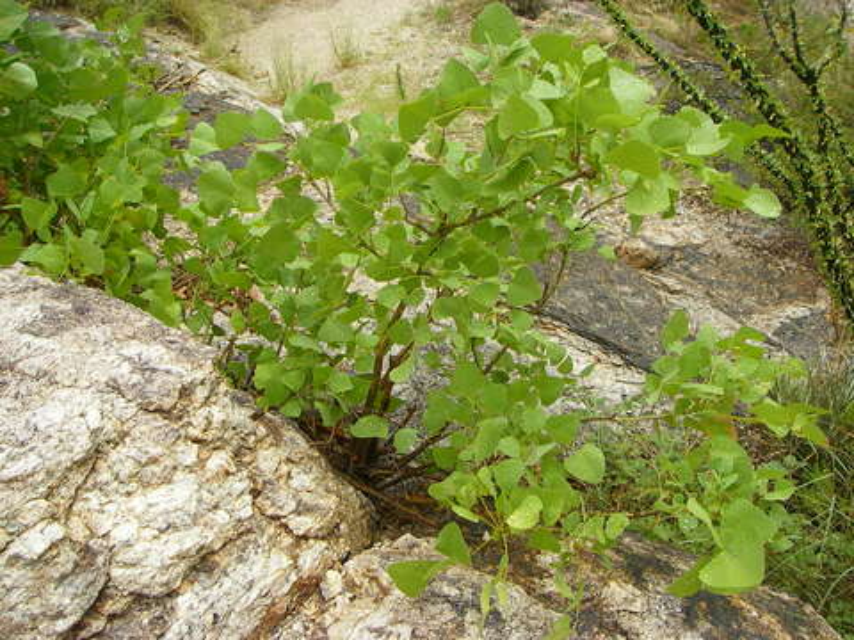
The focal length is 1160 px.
Input: Nearer to camera: the green leaf seen at (735, 569), or pixel (265, 461)?
Output: green leaf seen at (735, 569)
Input: What depth would a depth sensor at the camera report for pixel (630, 89)? [centimeters] Leave out the unit.
Output: 105.5
Input: i need the depth for pixel (77, 482)
[centimeters] Leave out the unit.
Output: 113.8
Input: Looking at this photo, what's the depth of pixel (386, 168)? [centimeters] Leave out the unit.
Output: 111.4
